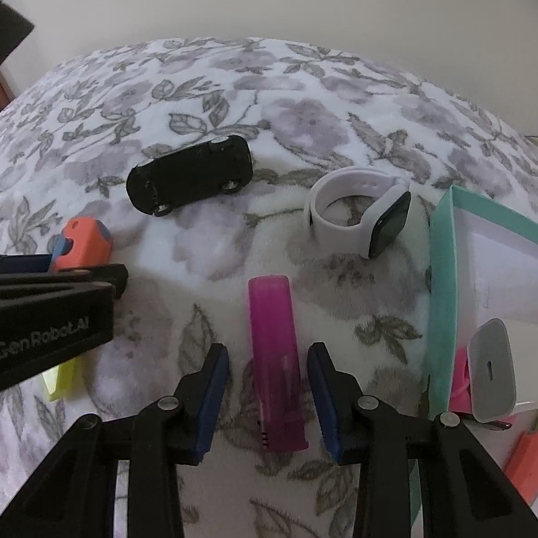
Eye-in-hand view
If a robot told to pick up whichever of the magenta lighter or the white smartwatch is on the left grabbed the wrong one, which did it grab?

the white smartwatch

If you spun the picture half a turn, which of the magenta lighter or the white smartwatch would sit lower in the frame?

the white smartwatch

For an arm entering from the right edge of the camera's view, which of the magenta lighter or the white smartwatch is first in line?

the white smartwatch

